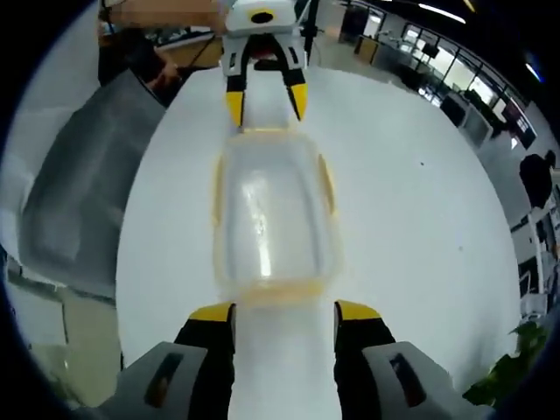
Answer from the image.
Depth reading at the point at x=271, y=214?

241 mm

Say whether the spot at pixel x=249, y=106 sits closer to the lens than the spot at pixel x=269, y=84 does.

yes

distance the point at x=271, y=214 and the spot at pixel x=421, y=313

273 mm

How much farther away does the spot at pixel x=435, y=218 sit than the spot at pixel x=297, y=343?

94 mm

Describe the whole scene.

A clear, rounded rectangular container with yellowish edging sits on a white tabletop. A gripper with black and yellow fingers reaches in from the far side, and two more yellow-tipped fingers show at the near edge. Behind the table is a bright indoor space with windows and ceiling lights, seen through a wide, rounded lens.

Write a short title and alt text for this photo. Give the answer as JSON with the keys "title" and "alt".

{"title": "Grippers Around a Clear Container", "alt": "Wide-angle view of a clear container with yellowish edges on a white table, with black and yellow gripper fingers on the near and far sides."}

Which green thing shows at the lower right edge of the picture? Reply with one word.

Plant

